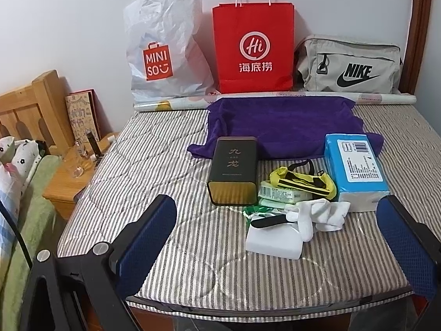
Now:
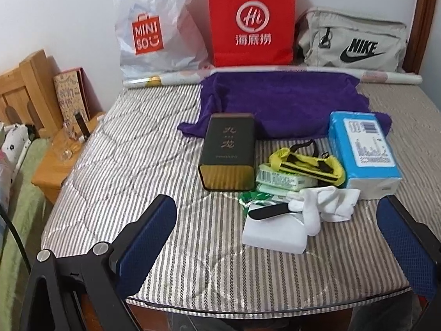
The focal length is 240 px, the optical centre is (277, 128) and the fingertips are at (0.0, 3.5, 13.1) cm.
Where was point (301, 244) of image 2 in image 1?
[297, 250]
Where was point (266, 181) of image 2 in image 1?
[266, 196]
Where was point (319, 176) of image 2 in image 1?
[314, 191]
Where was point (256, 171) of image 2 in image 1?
[258, 187]
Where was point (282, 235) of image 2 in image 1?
[280, 243]
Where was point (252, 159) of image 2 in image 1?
[255, 176]
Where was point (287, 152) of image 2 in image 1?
[285, 170]
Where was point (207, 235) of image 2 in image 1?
[214, 243]
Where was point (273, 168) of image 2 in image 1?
[272, 184]
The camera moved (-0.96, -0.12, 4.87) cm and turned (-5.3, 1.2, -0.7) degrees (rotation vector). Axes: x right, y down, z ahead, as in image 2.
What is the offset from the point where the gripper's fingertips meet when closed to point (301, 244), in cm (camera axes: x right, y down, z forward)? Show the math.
Same point in image 1: (297, 250)
Lens distortion: too large to triangulate
Depth ≈ 27.2 cm
Right of the camera ≈ 2.9 cm
Down from the camera ≈ 14.4 cm
From the fingertips = (right, down, depth) - fingertips = (2.9, 14.4, 27.2) - (0.0, 3.5, 13.1) = (2.9, 10.9, 14.1) cm
Between the fingers? no
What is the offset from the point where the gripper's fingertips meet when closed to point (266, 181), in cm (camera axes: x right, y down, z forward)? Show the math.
Same point in image 1: (266, 196)
Lens distortion: small
Corrected for the turn = (266, 196) rotated by (5.3, -1.2, 0.7) degrees = (261, 172)
Parallax in y = 172 - 181 = -9 px, too small to triangulate
Depth ≈ 32.9 cm
Right of the camera ≈ -1.6 cm
Down from the camera ≈ 7.4 cm
From the fingertips = (right, down, depth) - fingertips = (-1.6, 7.4, 32.9) - (0.0, 3.5, 13.1) = (-1.6, 3.9, 19.8) cm
Between the fingers? no
